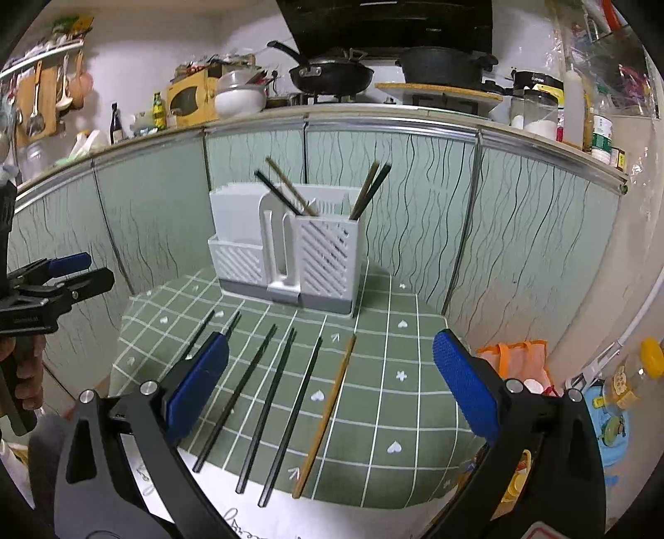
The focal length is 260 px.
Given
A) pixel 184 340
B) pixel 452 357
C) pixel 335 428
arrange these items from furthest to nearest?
pixel 184 340
pixel 335 428
pixel 452 357

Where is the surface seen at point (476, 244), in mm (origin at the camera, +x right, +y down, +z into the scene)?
(359, -51, 549)

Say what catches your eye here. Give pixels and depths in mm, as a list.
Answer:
- wooden chopstick (326, 415): 252 mm
- white utensil holder (249, 232): 371 mm
- orange bag (511, 357): 502 mm
- green checked mat (394, 394): 275 mm

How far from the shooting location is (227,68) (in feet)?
2.737

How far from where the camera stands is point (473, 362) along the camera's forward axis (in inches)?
3.20

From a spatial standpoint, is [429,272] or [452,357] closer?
[452,357]

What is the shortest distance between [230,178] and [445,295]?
0.803 m

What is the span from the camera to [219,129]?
2.443 feet

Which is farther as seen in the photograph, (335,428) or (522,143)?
(522,143)

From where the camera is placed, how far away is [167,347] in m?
0.322

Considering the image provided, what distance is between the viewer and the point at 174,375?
0.235 ft

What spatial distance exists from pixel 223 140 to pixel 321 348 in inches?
30.78

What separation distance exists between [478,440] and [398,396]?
14.2cm

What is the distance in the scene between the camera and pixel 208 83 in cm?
85.4

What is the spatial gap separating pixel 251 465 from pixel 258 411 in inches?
2.74

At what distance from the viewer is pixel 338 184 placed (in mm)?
664

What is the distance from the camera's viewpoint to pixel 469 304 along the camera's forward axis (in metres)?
0.629

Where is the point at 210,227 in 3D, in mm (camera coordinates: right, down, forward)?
(-490, -158, 965)
